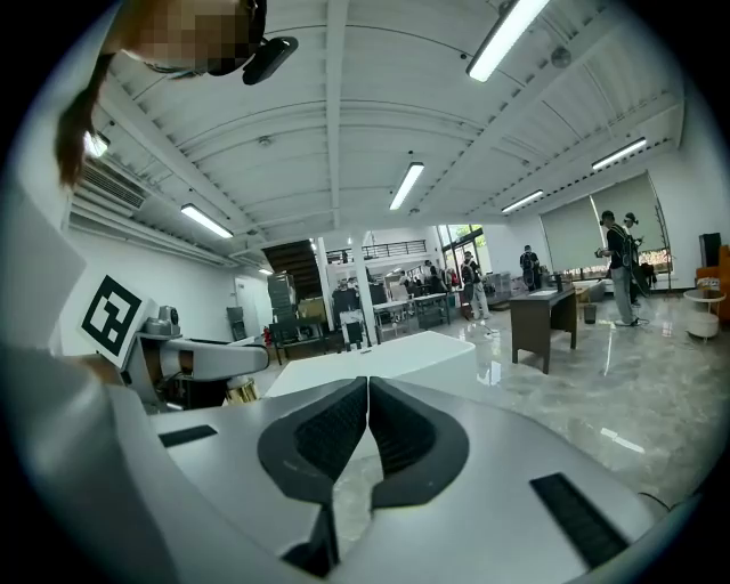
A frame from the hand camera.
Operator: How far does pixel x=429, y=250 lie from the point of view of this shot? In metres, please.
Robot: 5.53
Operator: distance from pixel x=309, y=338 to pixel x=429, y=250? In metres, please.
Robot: 4.57
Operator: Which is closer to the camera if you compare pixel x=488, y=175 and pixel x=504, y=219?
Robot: pixel x=488, y=175
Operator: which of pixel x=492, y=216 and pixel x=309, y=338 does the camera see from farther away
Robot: pixel x=492, y=216
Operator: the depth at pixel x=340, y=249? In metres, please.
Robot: 5.38
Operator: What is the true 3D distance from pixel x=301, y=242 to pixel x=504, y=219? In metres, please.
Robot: 6.29
